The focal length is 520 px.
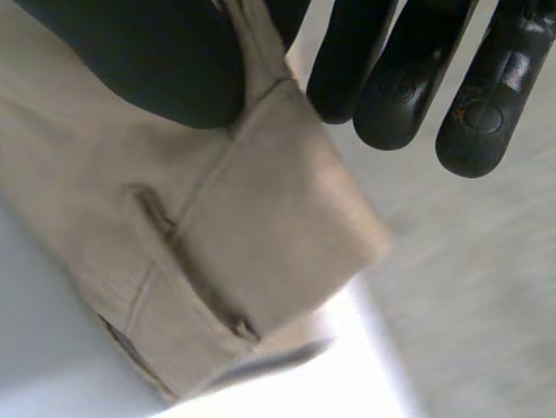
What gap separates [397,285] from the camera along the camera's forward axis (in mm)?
597

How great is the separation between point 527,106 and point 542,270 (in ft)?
0.563

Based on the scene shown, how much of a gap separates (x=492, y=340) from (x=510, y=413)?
0.258ft

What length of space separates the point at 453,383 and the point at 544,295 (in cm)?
14.1

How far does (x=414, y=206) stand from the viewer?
58.1 cm

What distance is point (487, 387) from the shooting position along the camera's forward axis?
56.1 centimetres

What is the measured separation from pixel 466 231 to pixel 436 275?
61 millimetres

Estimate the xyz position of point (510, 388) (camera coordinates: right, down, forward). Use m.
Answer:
(0.249, 0.191, 0.550)

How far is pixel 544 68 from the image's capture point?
0.506 meters

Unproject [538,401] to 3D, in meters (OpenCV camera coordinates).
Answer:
(0.273, 0.201, 0.538)

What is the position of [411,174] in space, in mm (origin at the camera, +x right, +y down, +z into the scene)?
(152, -39, 579)

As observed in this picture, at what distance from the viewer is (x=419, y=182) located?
0.575m

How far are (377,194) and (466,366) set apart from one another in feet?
0.696

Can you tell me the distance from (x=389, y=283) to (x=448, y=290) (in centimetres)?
6.7

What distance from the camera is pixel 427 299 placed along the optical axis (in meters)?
0.583

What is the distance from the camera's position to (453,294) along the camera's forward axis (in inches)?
22.41

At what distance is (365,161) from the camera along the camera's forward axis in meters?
0.602

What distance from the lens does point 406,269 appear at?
0.591 meters
